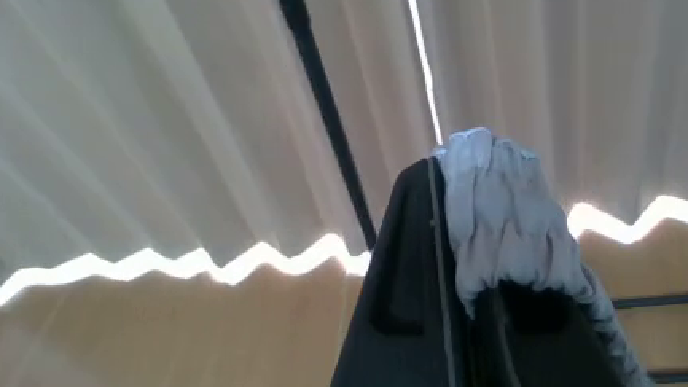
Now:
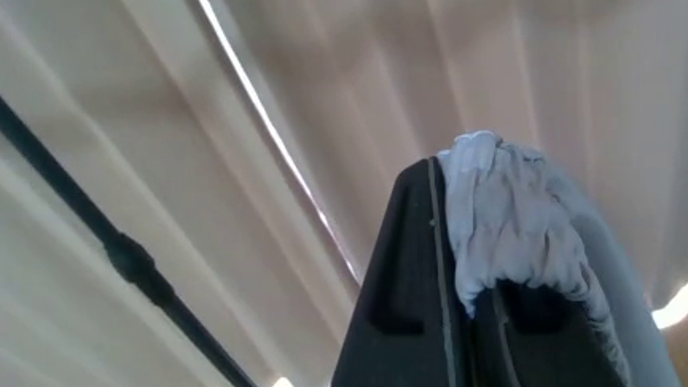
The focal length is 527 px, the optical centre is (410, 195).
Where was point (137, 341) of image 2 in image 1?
[200, 166]
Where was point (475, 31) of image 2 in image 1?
out of view
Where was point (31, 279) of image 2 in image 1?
[112, 72]
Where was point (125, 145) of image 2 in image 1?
out of view
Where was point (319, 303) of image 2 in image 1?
[387, 147]
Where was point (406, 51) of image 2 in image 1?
out of view
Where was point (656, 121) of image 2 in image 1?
out of view
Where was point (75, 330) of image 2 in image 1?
[144, 140]
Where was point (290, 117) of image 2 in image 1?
out of view
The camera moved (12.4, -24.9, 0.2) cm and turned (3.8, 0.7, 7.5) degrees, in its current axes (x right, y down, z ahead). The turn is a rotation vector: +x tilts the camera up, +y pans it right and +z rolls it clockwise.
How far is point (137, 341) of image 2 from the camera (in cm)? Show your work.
Match in image 1: (200, 166)
Lens distortion: small
Corrected for the turn = (200, 166) rotated by (-3.8, -0.7, -7.5) degrees = (193, 229)
Shift in y = 229 - 341 = -112 px
Pixels from centre = 229 - 195 = 34 px
Depth = (focal length * move down - pixels from centre * move ahead) / shift = (527 * (-24.9) - 34 * 0.2) / (-112) = (-13122.3 - 6.8) / (-112) = -13129.1 / (-112) = 117.2 cm
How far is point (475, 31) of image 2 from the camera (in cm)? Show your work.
Match in image 1: out of view, so can't triangulate
Estimated depth ≈ 72.8 cm
